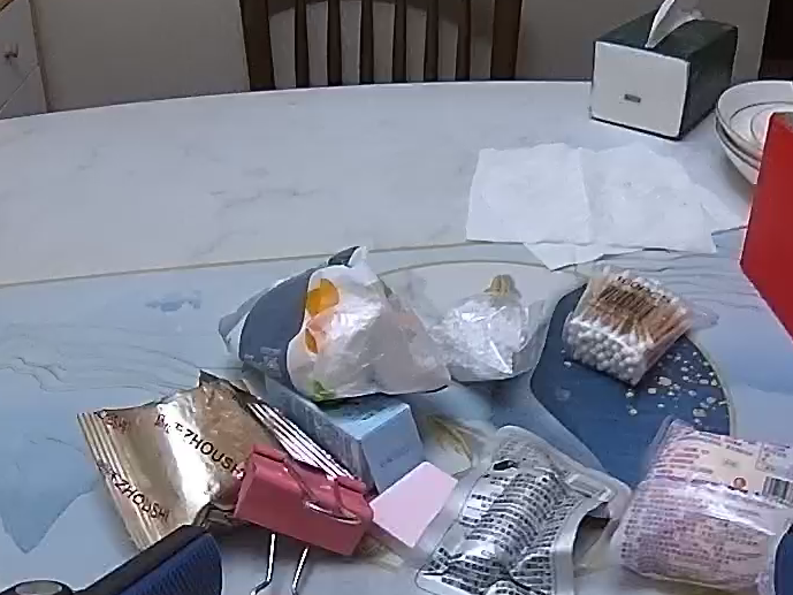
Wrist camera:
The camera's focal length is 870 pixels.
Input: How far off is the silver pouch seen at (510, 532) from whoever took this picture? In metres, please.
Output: It's roughly 0.338 metres from the lens.
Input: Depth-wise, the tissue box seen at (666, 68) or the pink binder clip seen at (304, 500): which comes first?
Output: The pink binder clip, it seems.
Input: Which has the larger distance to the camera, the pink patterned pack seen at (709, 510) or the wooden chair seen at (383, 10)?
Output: It's the wooden chair.
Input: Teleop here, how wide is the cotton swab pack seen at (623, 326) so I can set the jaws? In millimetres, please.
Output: Somewhere near 54 millimetres.
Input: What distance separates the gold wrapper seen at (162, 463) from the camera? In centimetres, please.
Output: I'd say 33.2 centimetres.
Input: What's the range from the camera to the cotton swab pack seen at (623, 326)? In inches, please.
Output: It's about 17.7 inches away.
